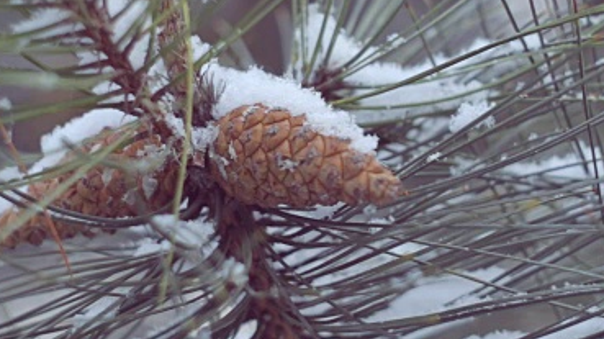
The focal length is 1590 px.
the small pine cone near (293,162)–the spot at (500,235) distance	9 centimetres
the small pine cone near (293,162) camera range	50 centimetres
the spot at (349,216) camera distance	56 centimetres
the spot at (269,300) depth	54 centimetres
